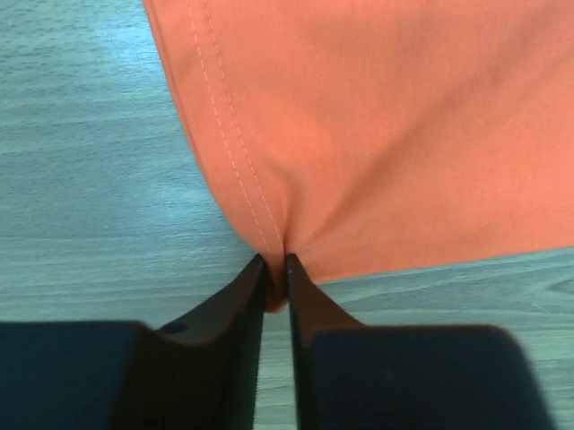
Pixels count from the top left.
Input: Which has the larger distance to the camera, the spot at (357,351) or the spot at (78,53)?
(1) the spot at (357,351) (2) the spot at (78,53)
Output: (2)
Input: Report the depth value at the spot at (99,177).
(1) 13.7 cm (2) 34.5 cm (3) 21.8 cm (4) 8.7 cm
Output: (1)
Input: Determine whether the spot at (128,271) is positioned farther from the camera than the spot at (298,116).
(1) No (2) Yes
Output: (2)
